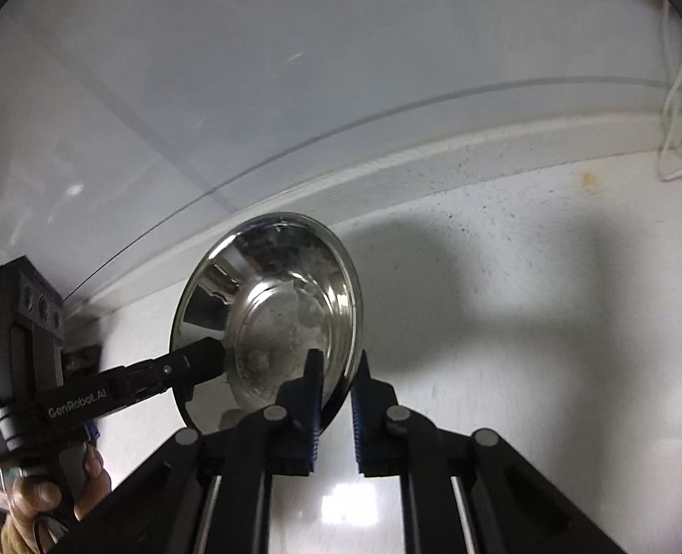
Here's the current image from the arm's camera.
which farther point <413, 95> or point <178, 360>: point <413, 95>
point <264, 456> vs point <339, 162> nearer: point <264, 456>
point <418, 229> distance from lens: 23.1 cm
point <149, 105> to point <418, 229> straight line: 23.8 cm
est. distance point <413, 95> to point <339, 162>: 8.3 cm
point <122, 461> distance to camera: 26.5 cm
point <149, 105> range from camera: 15.1 cm
